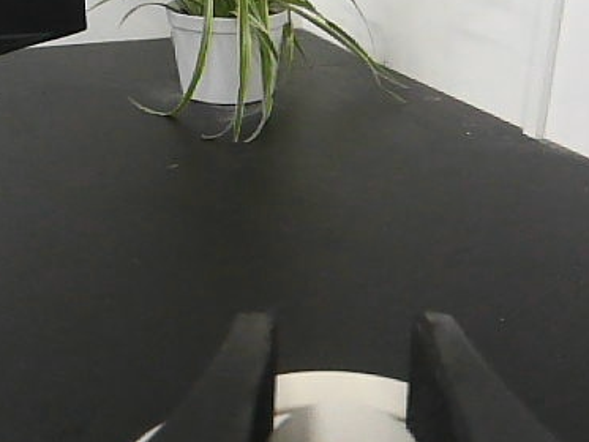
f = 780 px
<question>Camera distance of the spot at pixel (81, 51)? Give it in mm. A rough figure will do. Reply in plain English.</question>
<answer>Estimated at 1408 millimeters.</answer>
<question>Which is more close to camera, the spot at pixel (330, 123) or the spot at pixel (223, 357)? Reply in plain English.</question>
<answer>The spot at pixel (223, 357) is closest.</answer>
<question>Looking at this photo, what's the depth of the spot at pixel (267, 209)? Give it in mm. A rough figure will do. Reply in plain English.</question>
<answer>Looks like 819 millimeters.</answer>
